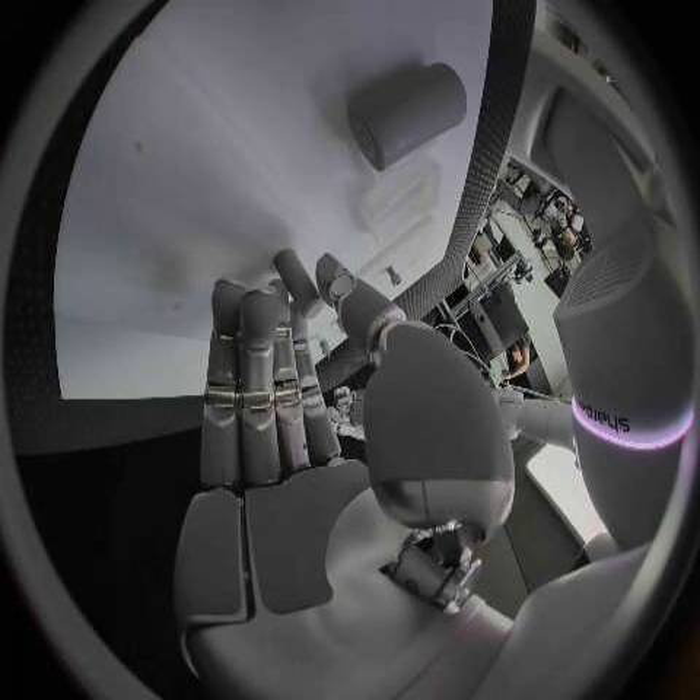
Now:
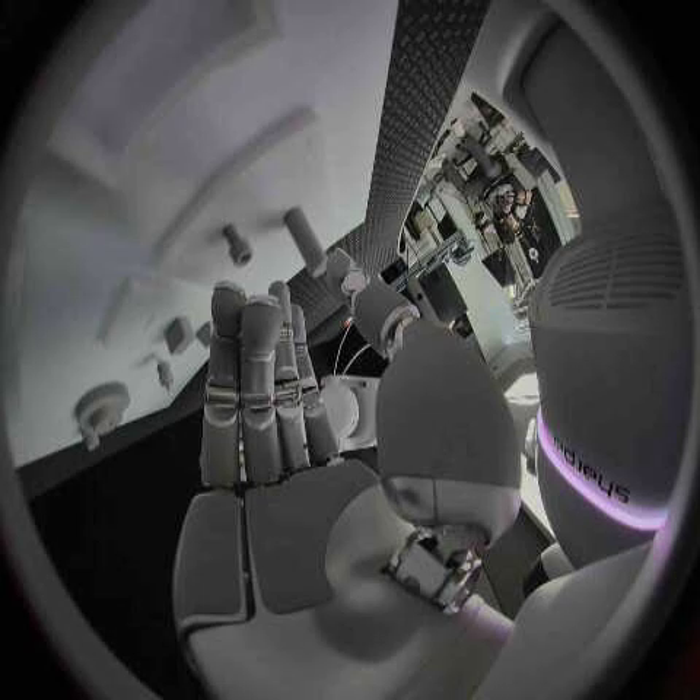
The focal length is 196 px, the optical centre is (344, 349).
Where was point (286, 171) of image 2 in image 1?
[415, 239]
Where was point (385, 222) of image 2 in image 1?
[455, 257]
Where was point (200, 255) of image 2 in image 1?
[370, 277]
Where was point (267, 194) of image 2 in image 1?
[405, 250]
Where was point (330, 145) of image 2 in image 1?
[434, 225]
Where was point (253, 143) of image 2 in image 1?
[408, 229]
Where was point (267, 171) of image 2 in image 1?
[409, 240]
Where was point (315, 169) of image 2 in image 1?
[426, 237]
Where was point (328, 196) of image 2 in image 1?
[428, 248]
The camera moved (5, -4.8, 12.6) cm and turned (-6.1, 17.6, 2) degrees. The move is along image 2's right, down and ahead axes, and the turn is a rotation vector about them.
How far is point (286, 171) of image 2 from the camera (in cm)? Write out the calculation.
In image 1: (415, 239)
Lens distortion: too large to triangulate
Depth ~ 9.7 cm
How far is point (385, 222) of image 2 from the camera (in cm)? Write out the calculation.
In image 1: (455, 257)
Lens distortion: too large to triangulate
Depth ~ 29.3 cm
